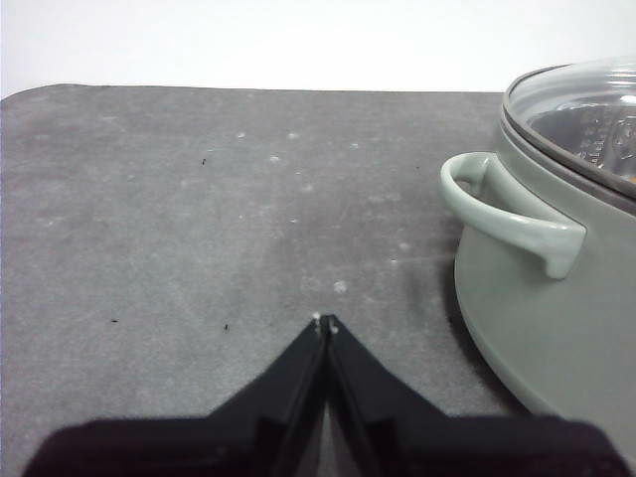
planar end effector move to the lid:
6 inches right, then 2 inches up
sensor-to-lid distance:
11 inches
